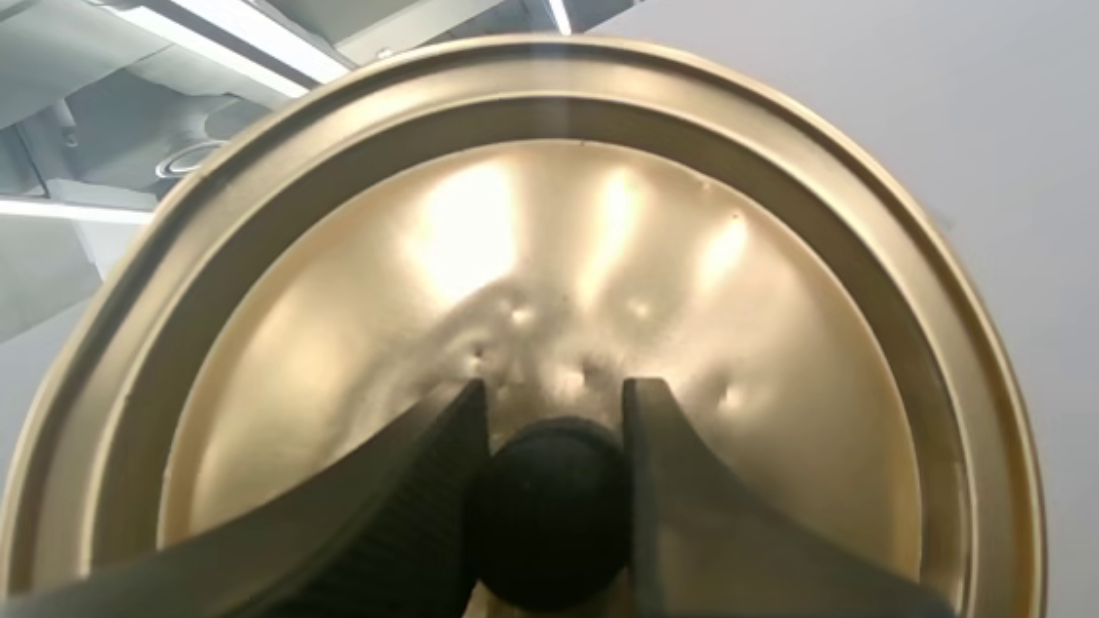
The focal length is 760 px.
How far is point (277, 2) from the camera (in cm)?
295.2
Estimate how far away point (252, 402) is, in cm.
13.5
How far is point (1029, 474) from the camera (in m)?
0.13
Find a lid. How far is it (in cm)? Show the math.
Pixel: (644, 246)
Edges: (100, 295), (1012, 383)
Span in the image = √((1012 - 100)² + (383 - 295)²) = 916 px
Actual span ≈ 15.7 cm
Distance from the camera = focal length · actual span / span in the image = 760 · 15.7 / 916 = 13.0 cm
